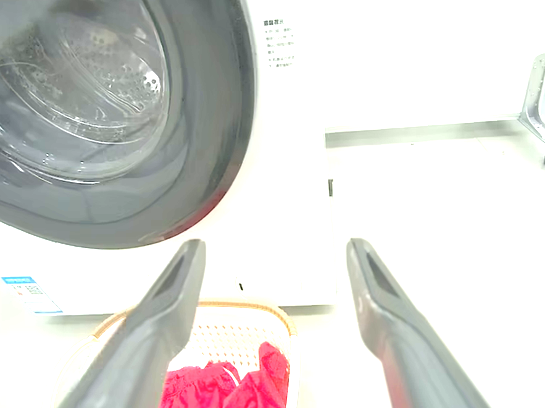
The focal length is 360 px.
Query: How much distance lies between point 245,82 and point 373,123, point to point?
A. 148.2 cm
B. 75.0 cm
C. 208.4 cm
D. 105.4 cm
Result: B
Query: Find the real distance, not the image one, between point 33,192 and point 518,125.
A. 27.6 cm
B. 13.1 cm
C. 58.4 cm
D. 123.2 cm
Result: D
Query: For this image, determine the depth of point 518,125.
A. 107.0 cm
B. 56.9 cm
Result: A
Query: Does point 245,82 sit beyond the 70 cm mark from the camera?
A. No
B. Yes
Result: A
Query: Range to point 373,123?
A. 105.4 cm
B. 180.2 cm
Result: A
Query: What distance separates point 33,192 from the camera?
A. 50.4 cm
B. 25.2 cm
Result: A
